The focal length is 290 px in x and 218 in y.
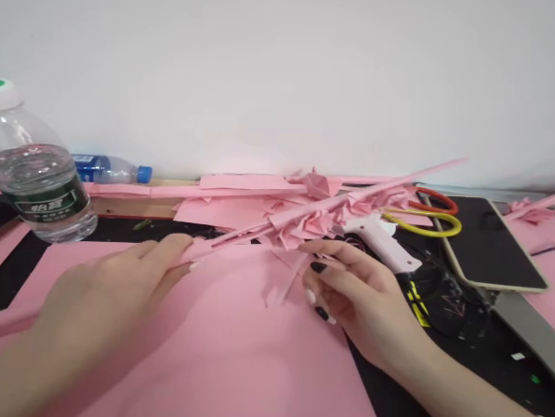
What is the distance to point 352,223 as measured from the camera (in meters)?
0.379

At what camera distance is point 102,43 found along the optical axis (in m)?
1.207

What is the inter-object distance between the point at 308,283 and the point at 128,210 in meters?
0.247

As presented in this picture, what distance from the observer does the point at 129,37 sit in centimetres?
116.4

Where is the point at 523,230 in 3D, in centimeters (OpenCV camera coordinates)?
(31.1, 3.1, 44.5)

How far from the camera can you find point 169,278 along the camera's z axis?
23.1cm

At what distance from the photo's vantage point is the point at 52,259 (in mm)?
295

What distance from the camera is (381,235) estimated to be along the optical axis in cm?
37.7

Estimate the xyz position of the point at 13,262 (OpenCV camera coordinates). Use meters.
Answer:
(-0.273, 0.076, 0.283)

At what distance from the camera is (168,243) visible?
0.224m

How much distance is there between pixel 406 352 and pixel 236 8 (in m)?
1.492

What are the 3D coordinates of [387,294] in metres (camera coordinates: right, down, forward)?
(0.080, 0.083, 0.257)

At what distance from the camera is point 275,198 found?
0.411 metres

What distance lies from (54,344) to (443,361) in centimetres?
25.9

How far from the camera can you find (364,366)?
300 mm
